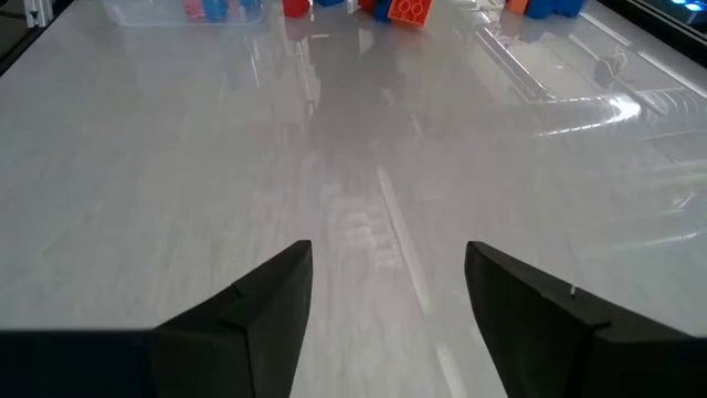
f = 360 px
**Determine whether pixel column 249, row 230 is positioned at a distance of less than 10 centimetres from the camera. Answer yes or no.**
no

**Tell me the distance from the viewpoint to pixel column 570, row 173. No need to be exact. Spell it out.**
twenty-eight centimetres

**Camera distance of pixel column 224, row 190? No need to be exact. Spell it out.**
twenty-six centimetres

**Pixel column 224, row 190 and pixel column 683, row 209: distance? No need to be exact. Spell it out.**
thirty-three centimetres

**Along the viewing direction, how far away is pixel column 683, row 209? No need to be exact. Spell it out.**
twenty-five centimetres

**In this image, which is closer: pixel column 672, row 61 or pixel column 540, row 229?**
pixel column 540, row 229

**Now find how far pixel column 249, row 230 is from pixel column 570, row 173. No need to be exact. Spell it out.**
twenty-four centimetres

